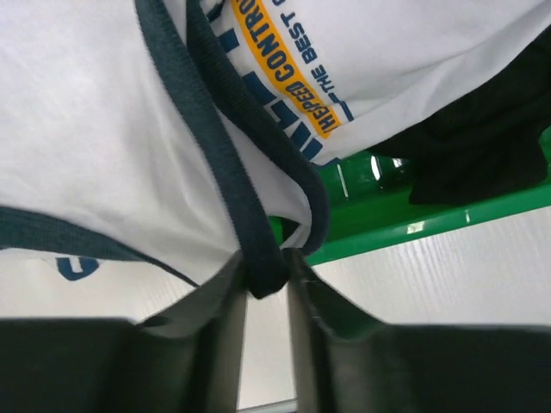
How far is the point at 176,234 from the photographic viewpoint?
0.13 metres

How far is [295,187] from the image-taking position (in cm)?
13.7

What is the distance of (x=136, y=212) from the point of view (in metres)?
0.13

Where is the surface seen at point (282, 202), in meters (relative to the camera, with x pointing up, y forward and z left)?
(0.003, 0.134, -0.003)

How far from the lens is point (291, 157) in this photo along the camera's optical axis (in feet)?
0.42

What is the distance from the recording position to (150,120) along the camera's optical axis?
0.11 meters

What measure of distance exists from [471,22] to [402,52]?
26 millimetres

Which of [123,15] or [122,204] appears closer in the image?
[123,15]

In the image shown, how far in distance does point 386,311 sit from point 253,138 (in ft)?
0.61

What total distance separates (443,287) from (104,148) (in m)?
0.23

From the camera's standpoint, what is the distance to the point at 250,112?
4.66 inches

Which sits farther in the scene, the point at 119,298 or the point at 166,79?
the point at 119,298

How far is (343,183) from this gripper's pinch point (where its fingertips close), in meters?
0.11

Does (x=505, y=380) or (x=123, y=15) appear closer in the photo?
(x=505, y=380)

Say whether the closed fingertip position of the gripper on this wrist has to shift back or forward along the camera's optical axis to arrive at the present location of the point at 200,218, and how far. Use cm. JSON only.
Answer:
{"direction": "back", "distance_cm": 2.2}

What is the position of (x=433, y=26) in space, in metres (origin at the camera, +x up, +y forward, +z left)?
(0.063, 0.114, -0.054)

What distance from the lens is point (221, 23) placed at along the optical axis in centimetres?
11.4

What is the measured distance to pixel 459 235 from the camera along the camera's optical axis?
0.23 metres

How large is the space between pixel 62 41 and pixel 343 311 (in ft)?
0.38

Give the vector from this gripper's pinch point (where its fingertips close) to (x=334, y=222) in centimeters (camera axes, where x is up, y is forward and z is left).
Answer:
(1.2, 6.3, -4.1)

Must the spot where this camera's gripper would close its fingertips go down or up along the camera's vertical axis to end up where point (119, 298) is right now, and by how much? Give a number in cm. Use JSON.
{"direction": "down", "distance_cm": 5.3}

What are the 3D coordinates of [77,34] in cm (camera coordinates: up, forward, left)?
(5.4, 10.3, 6.1)

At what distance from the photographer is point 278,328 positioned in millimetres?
262

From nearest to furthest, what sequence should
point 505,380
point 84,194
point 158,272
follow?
point 505,380
point 84,194
point 158,272

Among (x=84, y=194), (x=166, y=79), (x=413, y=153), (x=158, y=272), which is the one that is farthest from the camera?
(x=158, y=272)

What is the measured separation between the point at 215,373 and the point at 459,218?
0.15 m

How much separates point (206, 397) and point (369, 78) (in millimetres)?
111
